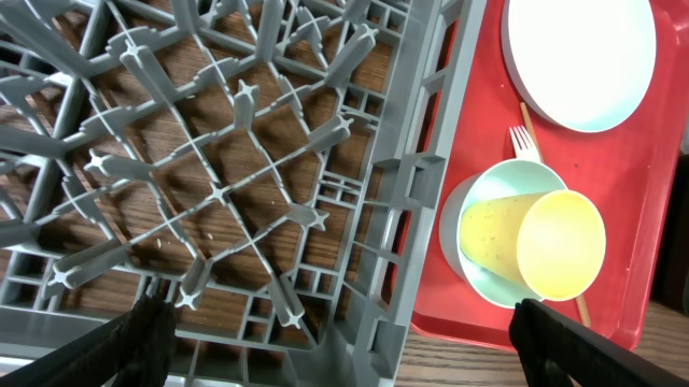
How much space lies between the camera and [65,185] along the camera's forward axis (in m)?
0.210

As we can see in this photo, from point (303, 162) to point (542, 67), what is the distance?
0.822ft

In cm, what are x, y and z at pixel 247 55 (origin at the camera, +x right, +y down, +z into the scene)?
(-7.2, -10.2, 25.4)

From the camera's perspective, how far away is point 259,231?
24.3 centimetres

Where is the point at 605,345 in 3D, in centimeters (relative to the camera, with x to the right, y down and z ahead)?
(5.0, 2.9, 6.7)

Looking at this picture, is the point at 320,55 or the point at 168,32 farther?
the point at 320,55

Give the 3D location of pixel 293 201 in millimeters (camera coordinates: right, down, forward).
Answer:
(-39, 5, 266)

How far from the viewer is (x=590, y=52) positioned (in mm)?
350

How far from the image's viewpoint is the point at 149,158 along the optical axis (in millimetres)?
240

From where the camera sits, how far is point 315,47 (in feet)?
0.842

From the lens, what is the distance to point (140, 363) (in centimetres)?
8.2

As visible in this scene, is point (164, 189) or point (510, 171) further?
point (510, 171)

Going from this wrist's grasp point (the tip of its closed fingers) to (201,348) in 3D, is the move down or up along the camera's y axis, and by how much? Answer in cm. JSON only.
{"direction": "down", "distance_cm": 7.0}

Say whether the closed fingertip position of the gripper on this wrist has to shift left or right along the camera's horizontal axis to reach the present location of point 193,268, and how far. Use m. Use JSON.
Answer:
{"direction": "left", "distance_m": 0.089}

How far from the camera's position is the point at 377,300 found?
0.219 meters

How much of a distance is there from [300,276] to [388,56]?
19.3 cm

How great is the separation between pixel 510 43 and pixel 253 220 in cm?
27.0

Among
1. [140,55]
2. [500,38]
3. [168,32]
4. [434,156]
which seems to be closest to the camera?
[140,55]

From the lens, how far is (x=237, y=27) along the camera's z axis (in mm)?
254

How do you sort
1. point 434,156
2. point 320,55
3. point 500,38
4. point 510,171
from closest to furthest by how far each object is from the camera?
point 434,156 → point 320,55 → point 510,171 → point 500,38

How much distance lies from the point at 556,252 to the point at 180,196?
10.57 inches

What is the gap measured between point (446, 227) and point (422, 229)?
110 mm

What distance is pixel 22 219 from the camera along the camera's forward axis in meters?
0.206

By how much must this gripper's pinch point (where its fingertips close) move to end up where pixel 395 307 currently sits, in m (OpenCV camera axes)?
(0.029, 0.028, 0.096)

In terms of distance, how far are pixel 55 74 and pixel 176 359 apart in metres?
0.189

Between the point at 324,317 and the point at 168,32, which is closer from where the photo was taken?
the point at 168,32

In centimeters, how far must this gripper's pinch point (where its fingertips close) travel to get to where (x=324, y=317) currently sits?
18.7
